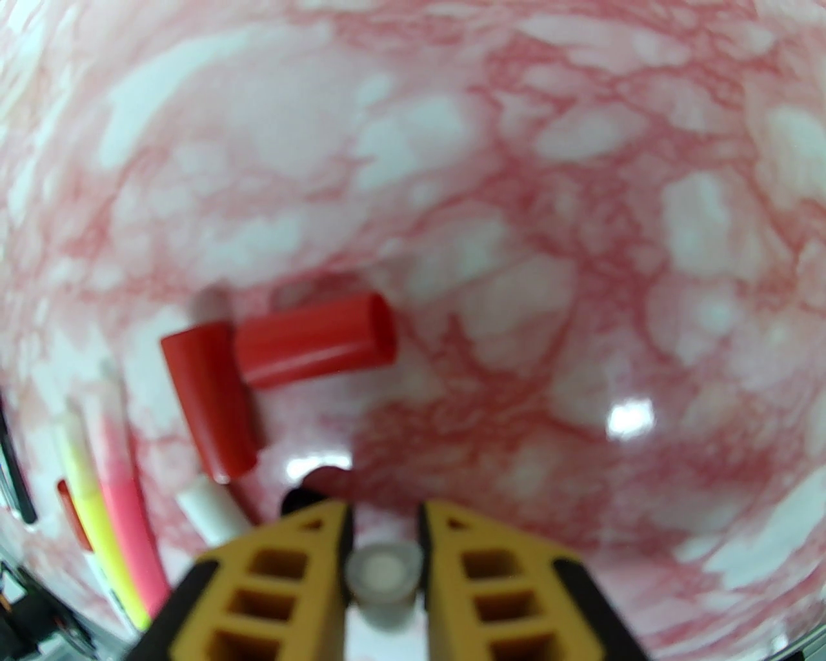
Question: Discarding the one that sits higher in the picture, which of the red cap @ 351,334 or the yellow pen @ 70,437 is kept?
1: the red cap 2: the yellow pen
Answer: 2

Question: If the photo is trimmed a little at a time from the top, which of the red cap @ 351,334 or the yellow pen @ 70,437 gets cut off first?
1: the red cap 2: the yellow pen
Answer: 1

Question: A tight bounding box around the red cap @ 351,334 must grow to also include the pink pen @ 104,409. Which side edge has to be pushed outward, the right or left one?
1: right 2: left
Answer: 2

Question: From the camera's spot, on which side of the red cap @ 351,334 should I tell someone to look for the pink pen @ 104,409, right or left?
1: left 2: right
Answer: 1

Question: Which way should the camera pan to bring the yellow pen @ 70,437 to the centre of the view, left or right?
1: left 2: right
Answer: 1

